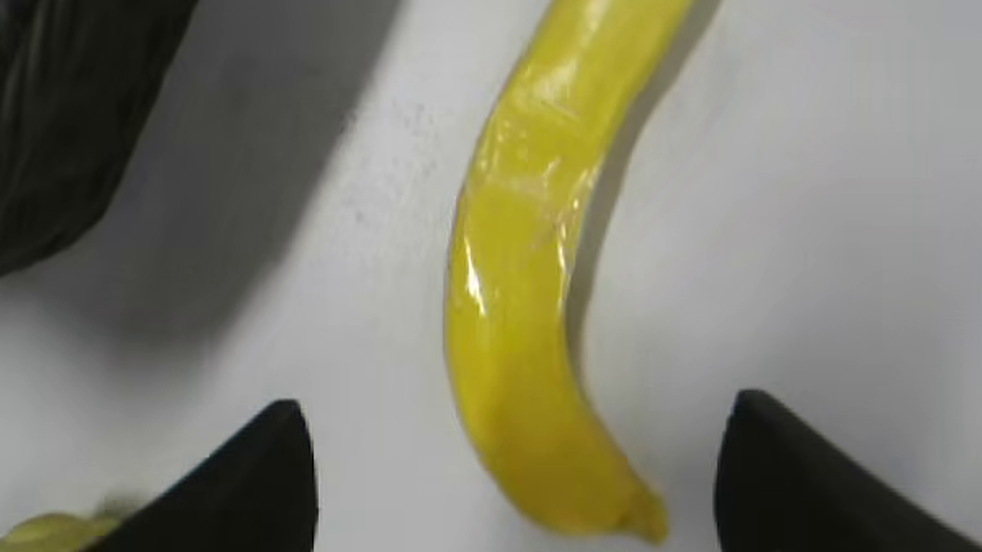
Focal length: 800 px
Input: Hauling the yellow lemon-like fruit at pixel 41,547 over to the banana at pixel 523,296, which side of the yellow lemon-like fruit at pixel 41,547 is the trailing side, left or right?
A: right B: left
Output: B: left
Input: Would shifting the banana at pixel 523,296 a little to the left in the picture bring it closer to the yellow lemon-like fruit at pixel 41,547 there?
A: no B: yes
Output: B: yes
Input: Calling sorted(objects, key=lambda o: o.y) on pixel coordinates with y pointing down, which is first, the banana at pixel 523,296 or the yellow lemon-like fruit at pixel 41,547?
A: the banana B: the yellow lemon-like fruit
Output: A: the banana
